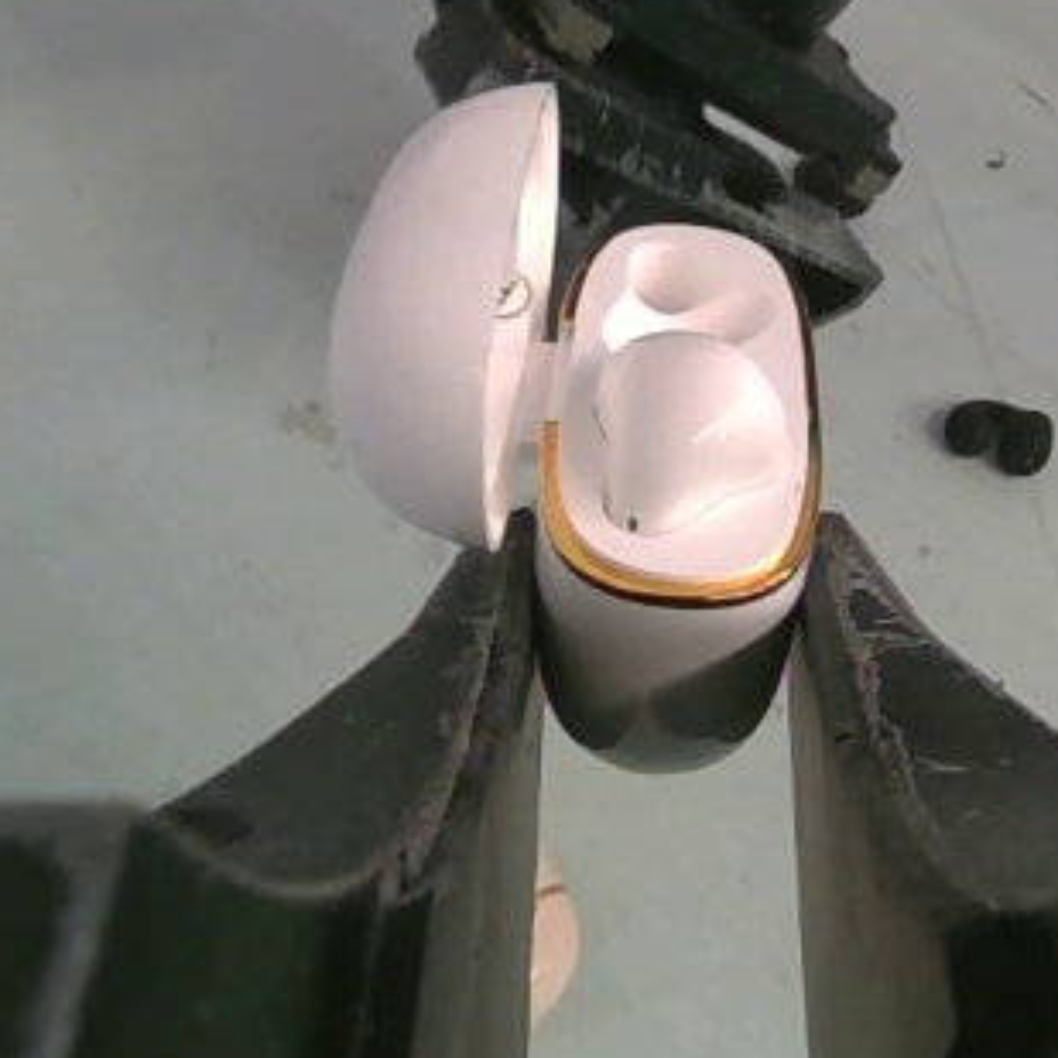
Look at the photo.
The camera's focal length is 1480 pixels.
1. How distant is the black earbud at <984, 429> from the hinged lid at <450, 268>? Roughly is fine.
0.27 m
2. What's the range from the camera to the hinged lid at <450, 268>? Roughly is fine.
0.11 m
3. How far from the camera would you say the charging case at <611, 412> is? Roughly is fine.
0.12 m
